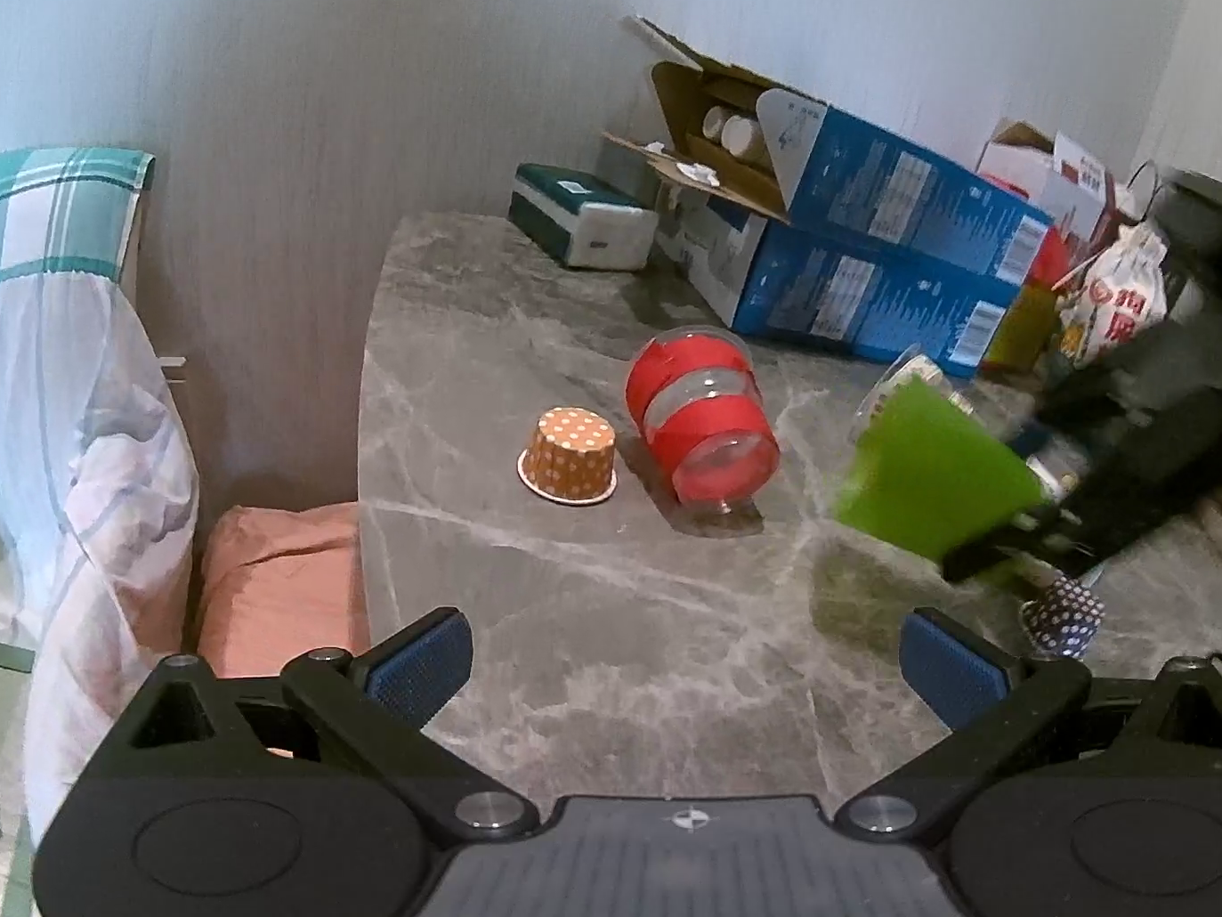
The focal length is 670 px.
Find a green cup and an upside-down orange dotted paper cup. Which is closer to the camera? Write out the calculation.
Green cup: at (939, 474), depth: about 25.5 cm
Upside-down orange dotted paper cup: at (571, 452), depth: about 28.8 cm
Depths: 25.5 < 28.8
Closer: green cup
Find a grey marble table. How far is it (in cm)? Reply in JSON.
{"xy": [596, 632], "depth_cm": 24.1}
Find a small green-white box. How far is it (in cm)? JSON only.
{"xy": [587, 225], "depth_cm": 52.8}
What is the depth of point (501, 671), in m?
0.213
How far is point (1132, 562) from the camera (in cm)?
42.7
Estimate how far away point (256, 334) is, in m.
0.591
